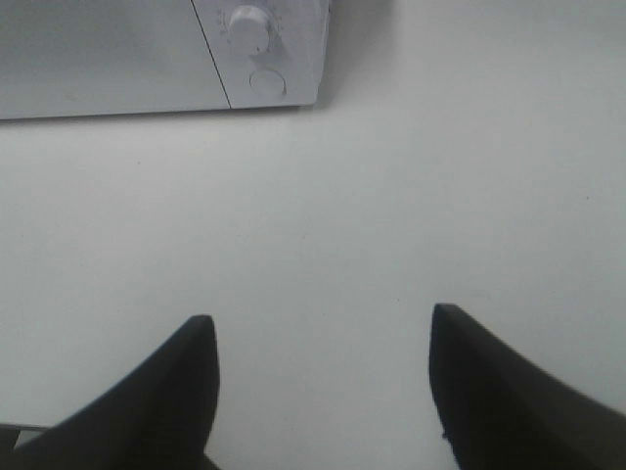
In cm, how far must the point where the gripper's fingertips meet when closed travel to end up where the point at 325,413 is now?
23.3

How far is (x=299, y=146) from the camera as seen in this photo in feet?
1.58

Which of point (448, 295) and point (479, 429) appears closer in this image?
point (479, 429)

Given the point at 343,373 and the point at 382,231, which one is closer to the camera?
the point at 343,373

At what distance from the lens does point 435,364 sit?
0.12 m

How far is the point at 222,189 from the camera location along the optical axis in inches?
18.14

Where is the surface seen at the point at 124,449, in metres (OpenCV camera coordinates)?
(-0.026, 0.032, 0.067)

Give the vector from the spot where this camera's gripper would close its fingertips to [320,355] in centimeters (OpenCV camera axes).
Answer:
(0.0, 6.1, 23.6)

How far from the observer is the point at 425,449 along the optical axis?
0.31 metres

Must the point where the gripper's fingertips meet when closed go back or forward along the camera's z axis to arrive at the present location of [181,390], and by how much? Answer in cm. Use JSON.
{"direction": "back", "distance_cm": 2.3}

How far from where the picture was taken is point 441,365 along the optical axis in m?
0.11

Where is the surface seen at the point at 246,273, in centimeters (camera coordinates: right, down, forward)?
(-5.5, 4.7, 40.3)

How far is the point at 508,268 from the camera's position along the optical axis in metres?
0.38

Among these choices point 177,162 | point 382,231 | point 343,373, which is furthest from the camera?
point 177,162

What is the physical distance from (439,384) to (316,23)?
41.8 centimetres

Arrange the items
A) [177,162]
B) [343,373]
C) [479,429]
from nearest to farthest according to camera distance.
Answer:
1. [479,429]
2. [343,373]
3. [177,162]

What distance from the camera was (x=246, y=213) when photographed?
17.29 inches

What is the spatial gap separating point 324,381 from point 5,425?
0.24 meters

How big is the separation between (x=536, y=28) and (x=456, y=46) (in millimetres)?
90

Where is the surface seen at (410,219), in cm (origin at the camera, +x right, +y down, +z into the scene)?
(8.2, 0.2, 41.4)

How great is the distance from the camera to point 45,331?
399 mm

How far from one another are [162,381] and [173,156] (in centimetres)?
43.5

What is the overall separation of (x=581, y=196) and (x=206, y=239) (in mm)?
317

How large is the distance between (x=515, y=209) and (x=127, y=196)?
352 mm

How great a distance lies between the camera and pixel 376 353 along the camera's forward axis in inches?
13.69

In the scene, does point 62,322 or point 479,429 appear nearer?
point 479,429

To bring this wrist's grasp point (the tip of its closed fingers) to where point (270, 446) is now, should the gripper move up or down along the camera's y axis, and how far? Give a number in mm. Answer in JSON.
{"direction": "down", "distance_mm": 113}
